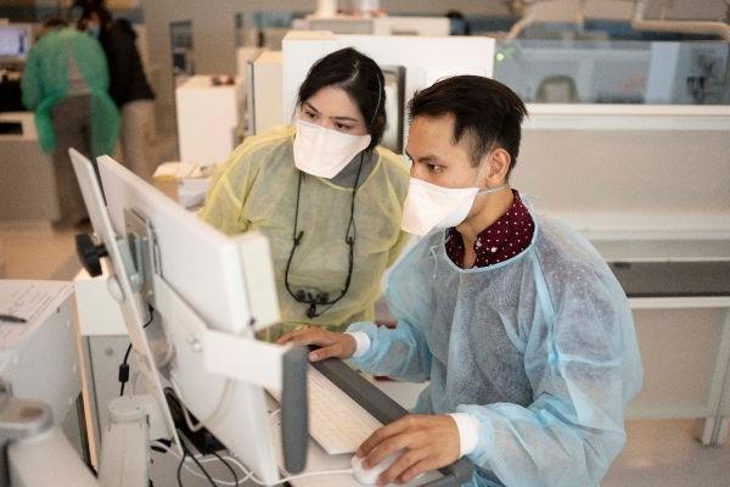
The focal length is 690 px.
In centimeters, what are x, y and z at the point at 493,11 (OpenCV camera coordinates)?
(138, -248, 738)

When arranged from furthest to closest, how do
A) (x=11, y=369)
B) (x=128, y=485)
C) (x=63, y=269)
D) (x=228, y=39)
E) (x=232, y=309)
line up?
1. (x=228, y=39)
2. (x=63, y=269)
3. (x=11, y=369)
4. (x=128, y=485)
5. (x=232, y=309)

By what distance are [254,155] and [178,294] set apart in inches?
34.0

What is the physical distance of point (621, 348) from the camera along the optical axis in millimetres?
1021

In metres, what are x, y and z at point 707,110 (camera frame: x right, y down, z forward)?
(1.11, -0.43, 2.24)

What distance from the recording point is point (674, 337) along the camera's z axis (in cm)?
245

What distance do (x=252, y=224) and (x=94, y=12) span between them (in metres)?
3.30

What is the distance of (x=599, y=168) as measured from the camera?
2.43m

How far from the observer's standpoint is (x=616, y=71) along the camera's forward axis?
7.83 feet

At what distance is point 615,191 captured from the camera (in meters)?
2.44

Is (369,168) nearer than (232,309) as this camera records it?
No

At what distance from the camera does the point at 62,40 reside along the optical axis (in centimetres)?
373

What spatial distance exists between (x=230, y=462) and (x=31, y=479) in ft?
1.22

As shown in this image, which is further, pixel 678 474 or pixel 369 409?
pixel 678 474

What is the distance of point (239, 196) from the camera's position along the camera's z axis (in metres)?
1.51

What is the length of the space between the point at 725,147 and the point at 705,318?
602 millimetres

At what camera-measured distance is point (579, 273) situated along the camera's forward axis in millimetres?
1018

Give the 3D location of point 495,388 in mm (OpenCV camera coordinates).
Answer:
(210, 233, 1103)

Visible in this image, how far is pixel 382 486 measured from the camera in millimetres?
855

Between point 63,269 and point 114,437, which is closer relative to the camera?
point 114,437

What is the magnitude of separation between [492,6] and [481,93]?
22.3ft

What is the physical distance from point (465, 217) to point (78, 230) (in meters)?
3.73

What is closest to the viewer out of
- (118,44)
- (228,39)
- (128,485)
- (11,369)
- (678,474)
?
(128,485)
